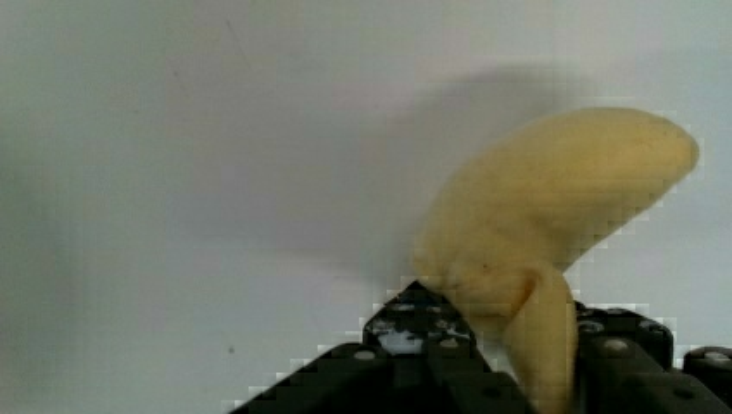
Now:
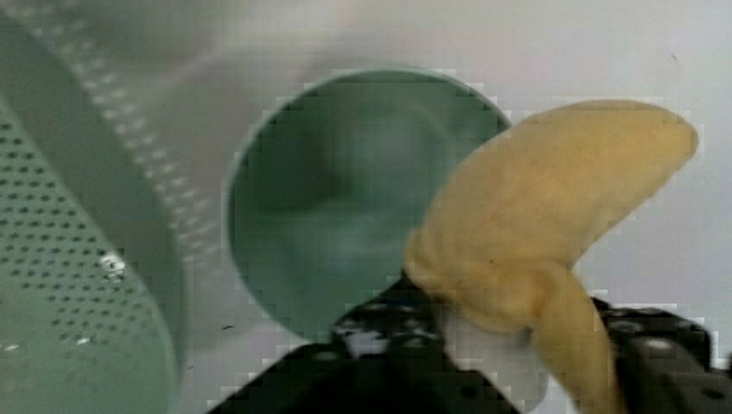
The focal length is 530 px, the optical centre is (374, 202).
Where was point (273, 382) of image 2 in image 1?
on the gripper
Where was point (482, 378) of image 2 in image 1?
on the gripper
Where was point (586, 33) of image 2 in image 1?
out of view
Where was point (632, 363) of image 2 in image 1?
on the gripper
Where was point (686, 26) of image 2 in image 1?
out of view
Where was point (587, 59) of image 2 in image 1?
out of view
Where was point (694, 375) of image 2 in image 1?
on the gripper
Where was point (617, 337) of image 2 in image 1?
on the gripper
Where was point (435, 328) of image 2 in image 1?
on the gripper
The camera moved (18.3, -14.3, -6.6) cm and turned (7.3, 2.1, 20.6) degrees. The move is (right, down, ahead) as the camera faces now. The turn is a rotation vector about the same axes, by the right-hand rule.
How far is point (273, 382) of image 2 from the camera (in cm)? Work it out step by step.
Match in image 1: it moves with the camera, so can't triangulate
Depth ≈ 9.6 cm
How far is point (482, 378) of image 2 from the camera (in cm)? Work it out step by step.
Match in image 1: it moves with the camera, so can't triangulate
Depth ≈ 9.0 cm
